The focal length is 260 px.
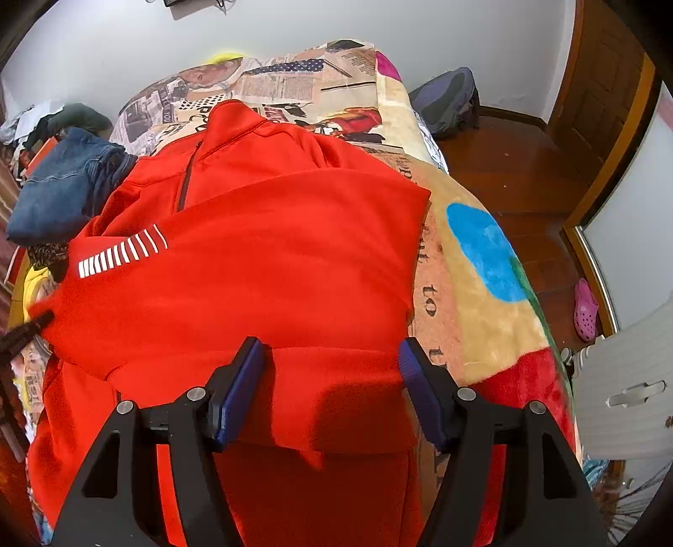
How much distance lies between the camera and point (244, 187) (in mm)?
178

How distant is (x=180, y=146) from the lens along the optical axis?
0.895ft

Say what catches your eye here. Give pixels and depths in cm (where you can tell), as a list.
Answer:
- printed blanket (484, 253): 19.1 cm
- pink shoe (587, 309)
- red zip-neck jacket (274, 274): 14.6 cm
- backpack (446, 101): 93.2 cm

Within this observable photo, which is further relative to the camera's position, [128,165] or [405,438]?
[128,165]

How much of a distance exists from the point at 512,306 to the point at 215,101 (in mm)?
658

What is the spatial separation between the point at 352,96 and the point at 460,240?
461 millimetres

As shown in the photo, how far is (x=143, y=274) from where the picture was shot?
0.165m

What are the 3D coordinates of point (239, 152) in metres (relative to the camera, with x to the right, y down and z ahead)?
(-0.087, -0.124, 0.220)

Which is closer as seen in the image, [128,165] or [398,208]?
[398,208]

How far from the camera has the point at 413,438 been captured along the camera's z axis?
0.097m

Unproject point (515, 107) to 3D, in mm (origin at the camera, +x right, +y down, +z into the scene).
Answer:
(1296, -1188, 1139)

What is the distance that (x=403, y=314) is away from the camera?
0.140 meters

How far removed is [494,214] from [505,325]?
0.954m

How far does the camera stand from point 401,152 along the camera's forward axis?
27.9 centimetres

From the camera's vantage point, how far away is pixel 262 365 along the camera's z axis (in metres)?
0.104

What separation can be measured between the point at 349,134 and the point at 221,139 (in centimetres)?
23.6

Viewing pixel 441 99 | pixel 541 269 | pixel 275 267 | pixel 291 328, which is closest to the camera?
pixel 291 328

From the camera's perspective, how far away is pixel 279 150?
0.671 ft
